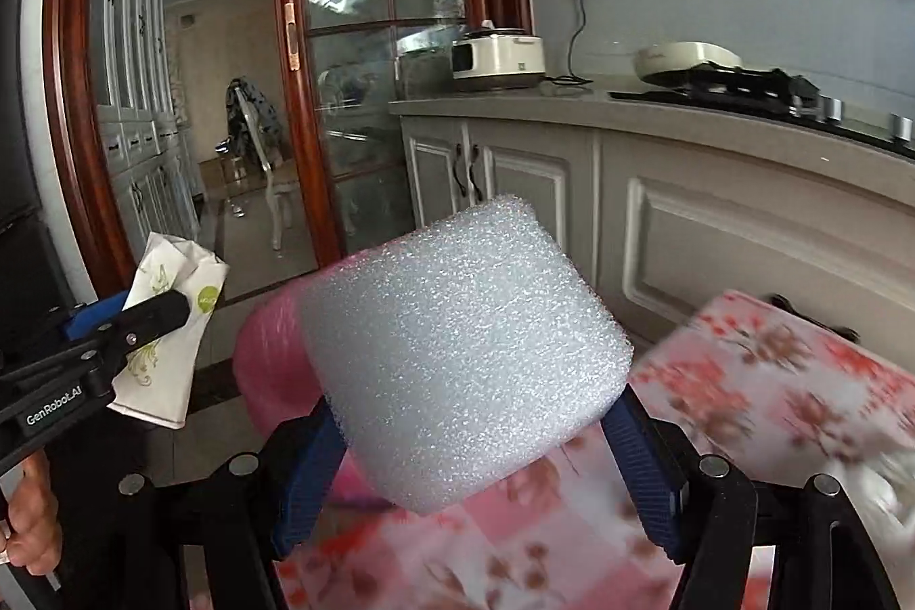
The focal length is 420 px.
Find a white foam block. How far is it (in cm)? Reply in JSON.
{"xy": [461, 349], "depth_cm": 9.3}
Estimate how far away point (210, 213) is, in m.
3.627
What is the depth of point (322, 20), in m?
1.072
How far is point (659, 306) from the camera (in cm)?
59.2
